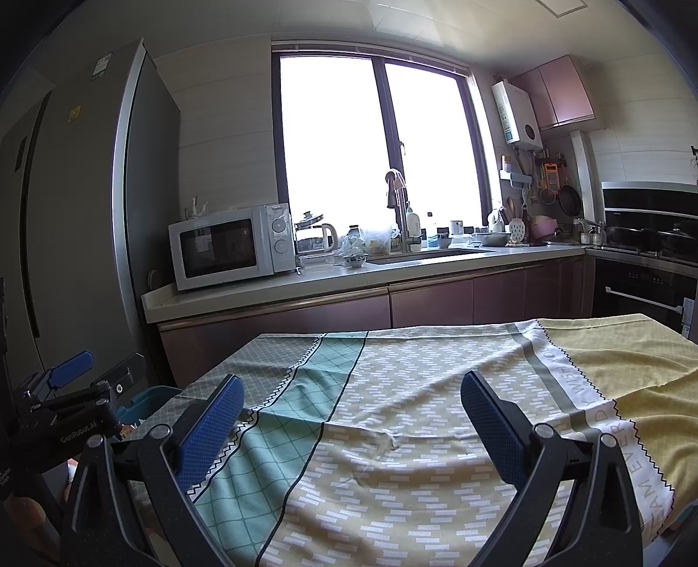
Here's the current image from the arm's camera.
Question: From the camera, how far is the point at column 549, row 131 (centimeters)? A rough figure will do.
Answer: ~133 cm

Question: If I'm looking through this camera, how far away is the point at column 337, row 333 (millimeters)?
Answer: ~527 mm

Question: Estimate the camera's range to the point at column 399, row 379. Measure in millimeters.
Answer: ~351 mm

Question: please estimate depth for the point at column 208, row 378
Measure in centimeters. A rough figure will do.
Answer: ~38 cm

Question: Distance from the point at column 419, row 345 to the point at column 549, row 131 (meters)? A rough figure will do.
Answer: ~2.20 m

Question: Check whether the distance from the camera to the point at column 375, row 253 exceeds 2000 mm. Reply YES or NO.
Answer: NO

